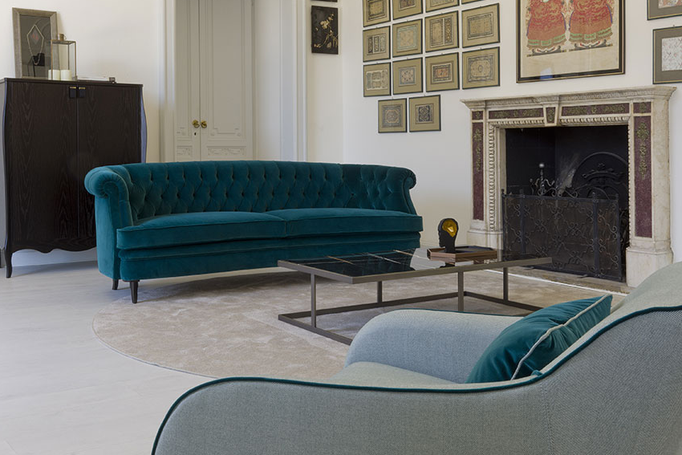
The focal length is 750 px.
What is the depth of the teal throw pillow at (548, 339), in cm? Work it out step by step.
Opposite edges: (472, 382), (604, 295)
True size ≈ 27.0 cm
Size in pixels = sqrt((604 - 472)^2 + (382 - 295)^2) = 158 px
Distance from the camera = focal length * true size / size in pixels = 750 * 27.0 / 158 = 128.2 cm
